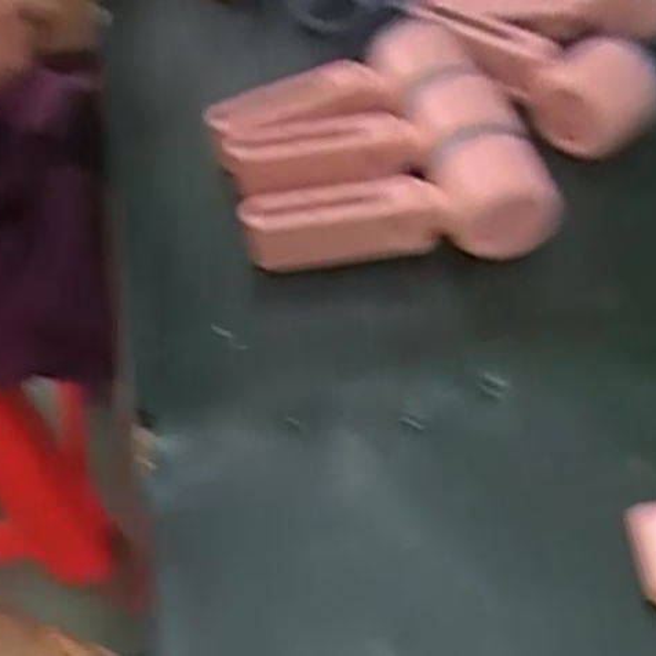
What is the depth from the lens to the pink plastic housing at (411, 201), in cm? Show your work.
Edge pixels: (235, 209), (559, 195)
Real size parallel to the image plane ~ 18.1 cm
Apparent size = sqrt((559 - 235)**2 + (209 - 195)**2) = 324 px
Focal length ~ 910 px
Distance = focal length * real size / apparent size = 910 * 18.1 / 324 = 50.8 cm
